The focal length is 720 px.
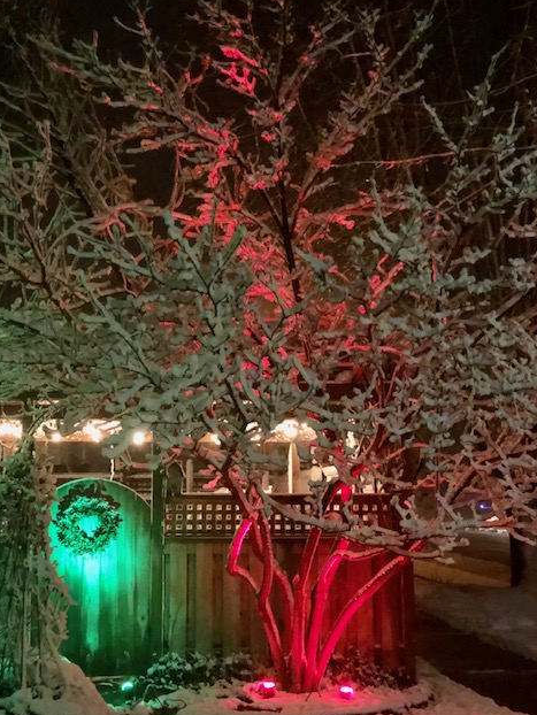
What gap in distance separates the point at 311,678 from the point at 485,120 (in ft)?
26.9

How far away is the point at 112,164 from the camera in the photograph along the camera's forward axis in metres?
8.09

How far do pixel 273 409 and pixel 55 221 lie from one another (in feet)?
10.3

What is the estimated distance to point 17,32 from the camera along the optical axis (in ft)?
24.6

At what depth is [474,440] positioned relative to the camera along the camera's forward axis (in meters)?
5.83

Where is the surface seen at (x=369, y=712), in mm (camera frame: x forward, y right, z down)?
(6682, 938, 3287)

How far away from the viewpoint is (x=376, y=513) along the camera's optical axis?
8.37 m

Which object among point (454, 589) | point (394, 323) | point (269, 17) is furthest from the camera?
point (454, 589)

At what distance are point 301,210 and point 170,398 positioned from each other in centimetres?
388

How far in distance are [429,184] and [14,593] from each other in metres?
7.92

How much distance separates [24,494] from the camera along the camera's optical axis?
6175 millimetres

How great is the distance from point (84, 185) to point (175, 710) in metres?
5.25

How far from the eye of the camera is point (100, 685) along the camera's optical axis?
8.01 metres

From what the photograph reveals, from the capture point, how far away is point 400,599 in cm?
828

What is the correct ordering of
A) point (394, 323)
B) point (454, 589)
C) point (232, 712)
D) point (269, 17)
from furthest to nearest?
point (454, 589) > point (269, 17) > point (232, 712) > point (394, 323)

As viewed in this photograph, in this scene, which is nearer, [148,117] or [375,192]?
[375,192]

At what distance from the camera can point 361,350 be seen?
6509mm

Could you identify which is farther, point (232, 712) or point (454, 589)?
point (454, 589)

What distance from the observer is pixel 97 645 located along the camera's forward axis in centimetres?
851

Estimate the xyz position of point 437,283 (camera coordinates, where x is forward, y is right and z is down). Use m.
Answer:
(5.32, 1.25, -0.55)

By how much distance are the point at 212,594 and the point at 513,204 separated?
18.3 ft

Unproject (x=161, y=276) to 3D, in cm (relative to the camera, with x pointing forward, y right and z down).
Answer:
(440, -65, -50)
